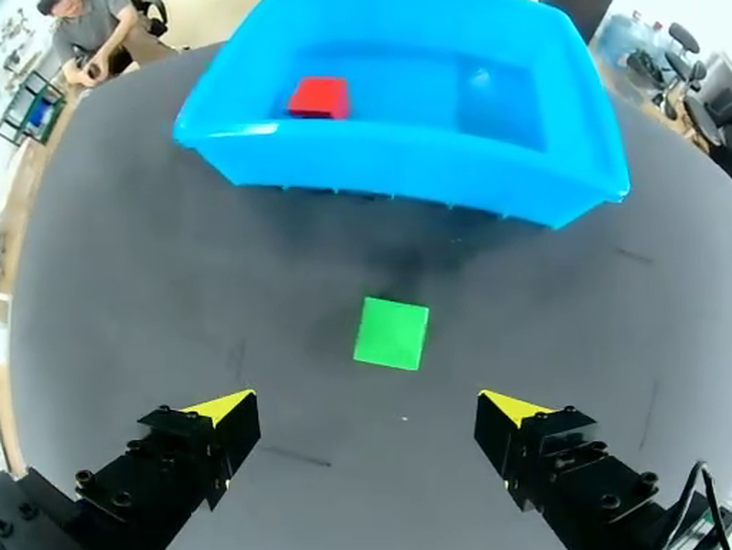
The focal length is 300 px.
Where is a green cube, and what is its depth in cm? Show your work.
Pixel: (391, 333)
Edge pixels: (358, 327), (426, 340)
Apparent size = sqrt((426 - 358)^2 + (340 - 327)^2) = 69 px
Real size: about 3.2 cm
Distance from the camera = focal length * real size / apparent size = 300 * 3.2 / 69 = 13.9 cm
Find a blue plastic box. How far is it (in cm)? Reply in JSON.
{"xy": [408, 172], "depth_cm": 14.0}
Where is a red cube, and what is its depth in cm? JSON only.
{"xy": [318, 97], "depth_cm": 15.2}
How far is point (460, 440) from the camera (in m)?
0.156
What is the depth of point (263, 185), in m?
0.178
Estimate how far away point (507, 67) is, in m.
0.183
